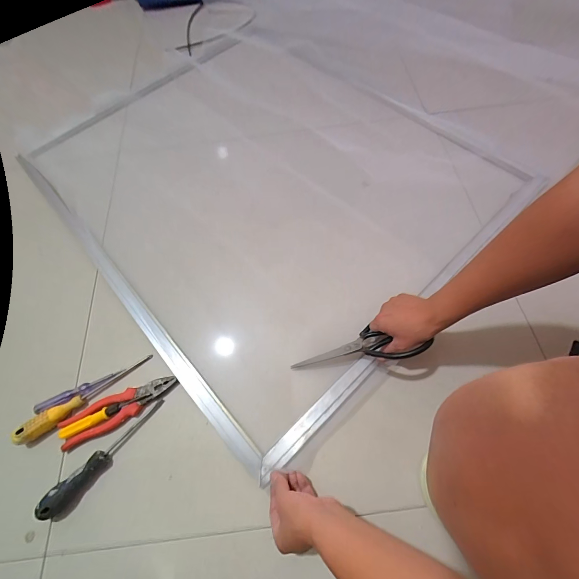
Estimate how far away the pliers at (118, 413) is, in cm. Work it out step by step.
Edge pixels: (59, 438), (176, 379)
Physical size across the view: about 21.7 cm
Size in pixels = sqrt((176 - 59)^2 + (438 - 379)^2) = 131 px
Focal length: about 290 px
Depth = focal length * physical size / size in pixels = 290 * 21.7 / 131 = 48.0 cm
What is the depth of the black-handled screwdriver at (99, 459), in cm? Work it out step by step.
Edge pixels: (39, 520), (160, 399)
Physical size across the view: about 26.4 cm
Size in pixels = sqrt((160 - 39)^2 + (520 - 399)^2) = 171 px
Depth = focal length * physical size / size in pixels = 290 * 26.4 / 171 = 44.8 cm
